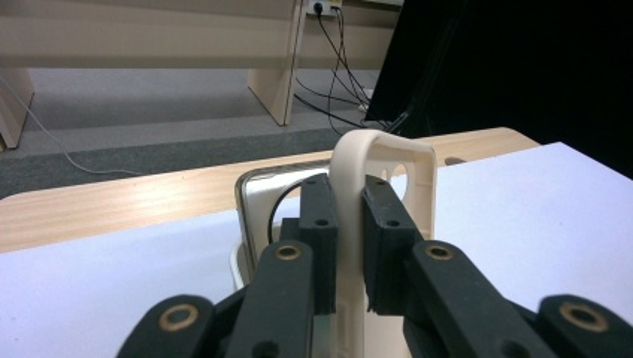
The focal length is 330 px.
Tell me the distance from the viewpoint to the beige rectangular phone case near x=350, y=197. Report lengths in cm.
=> 9.8cm or so.
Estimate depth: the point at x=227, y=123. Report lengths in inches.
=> About 69.4in.
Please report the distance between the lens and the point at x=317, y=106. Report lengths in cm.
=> I'd say 208.9cm.
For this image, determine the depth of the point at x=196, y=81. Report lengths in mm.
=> 2118mm from the camera.
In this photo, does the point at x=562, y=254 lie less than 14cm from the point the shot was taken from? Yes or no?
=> no
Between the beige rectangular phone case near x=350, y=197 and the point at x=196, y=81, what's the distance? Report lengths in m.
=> Approximately 2.266m.
